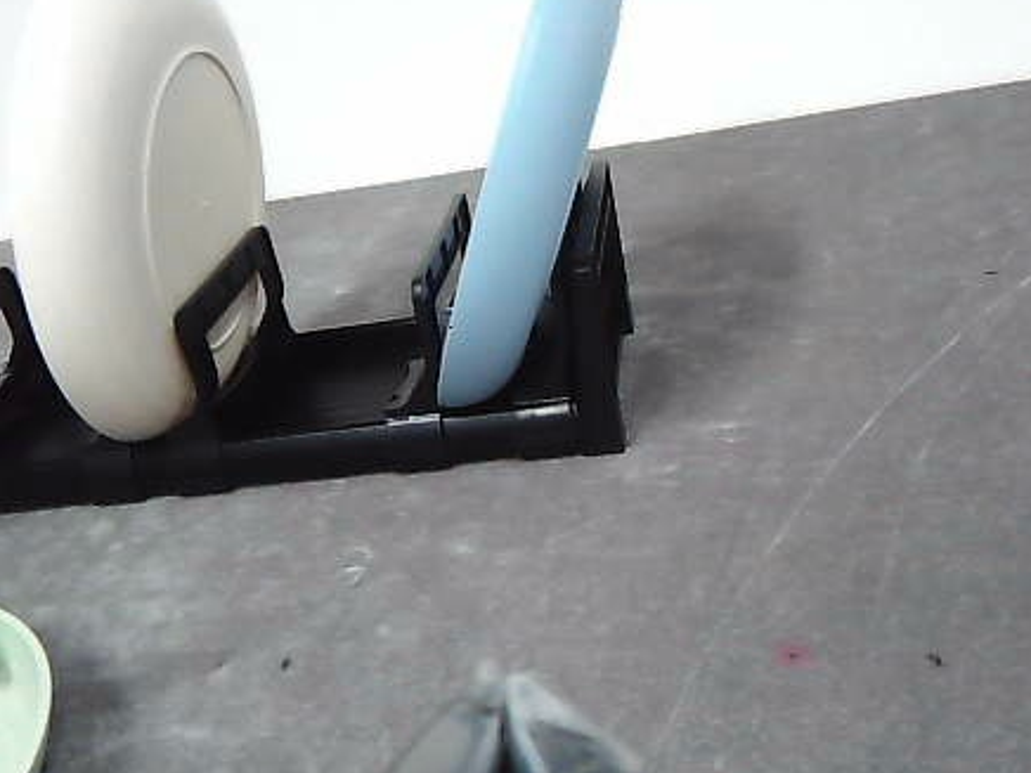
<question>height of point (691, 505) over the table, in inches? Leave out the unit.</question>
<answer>0.0</answer>
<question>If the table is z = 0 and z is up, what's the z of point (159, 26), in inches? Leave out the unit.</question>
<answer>6.8</answer>
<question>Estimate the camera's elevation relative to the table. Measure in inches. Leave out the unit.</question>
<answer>8.6</answer>
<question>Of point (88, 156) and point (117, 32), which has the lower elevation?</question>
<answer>point (88, 156)</answer>
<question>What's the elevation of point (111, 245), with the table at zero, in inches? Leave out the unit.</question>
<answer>4.5</answer>
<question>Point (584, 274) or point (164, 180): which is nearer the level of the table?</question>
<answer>point (584, 274)</answer>
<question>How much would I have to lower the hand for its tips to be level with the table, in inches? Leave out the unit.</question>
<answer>4.9</answer>
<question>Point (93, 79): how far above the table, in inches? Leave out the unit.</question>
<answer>6.5</answer>
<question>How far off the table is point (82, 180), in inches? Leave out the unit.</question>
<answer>5.5</answer>
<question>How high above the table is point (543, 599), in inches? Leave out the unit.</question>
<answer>0.0</answer>
